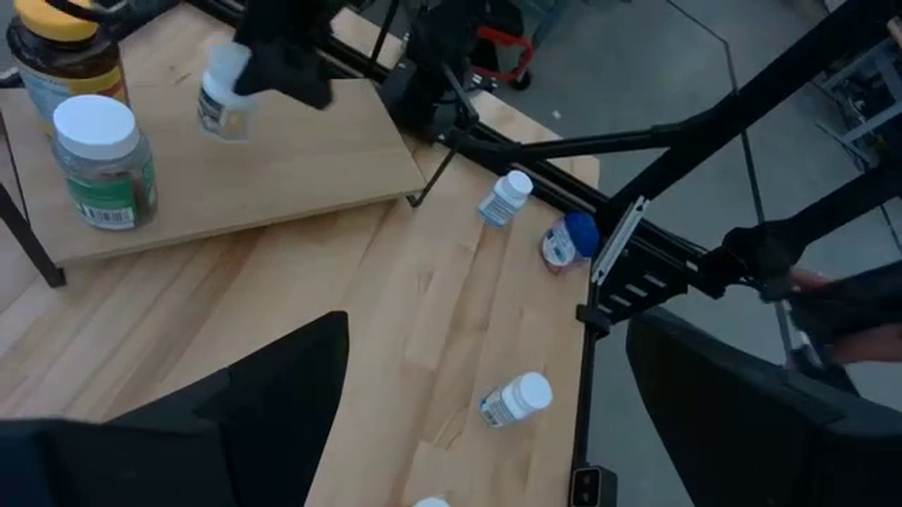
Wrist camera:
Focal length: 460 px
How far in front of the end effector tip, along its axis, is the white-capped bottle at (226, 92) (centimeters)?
35

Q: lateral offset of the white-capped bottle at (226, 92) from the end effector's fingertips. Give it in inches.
left by 9

